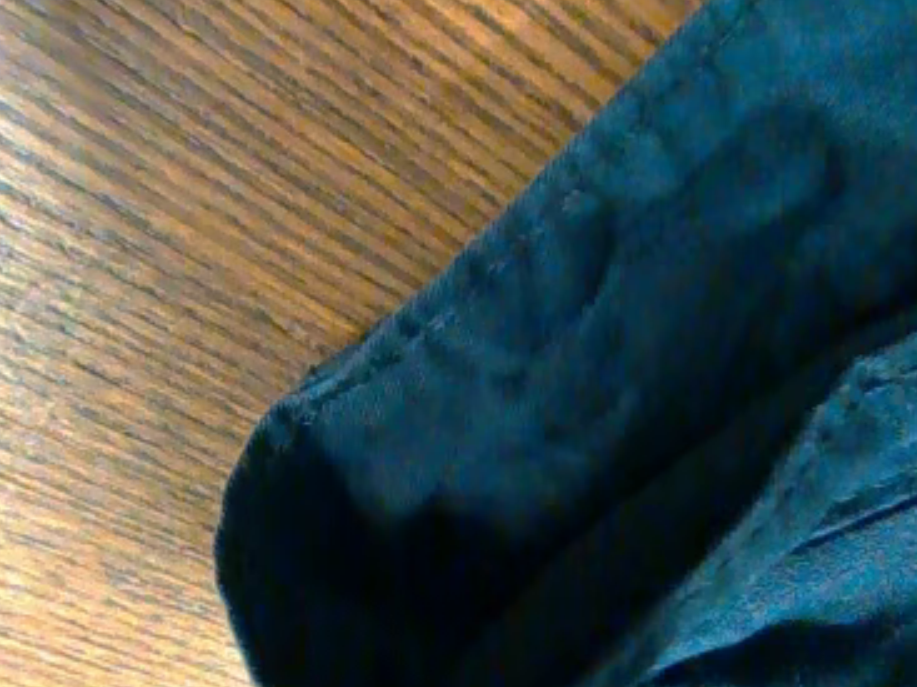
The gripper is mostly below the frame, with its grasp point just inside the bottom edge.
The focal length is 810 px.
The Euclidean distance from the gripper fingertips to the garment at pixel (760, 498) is 40 mm.
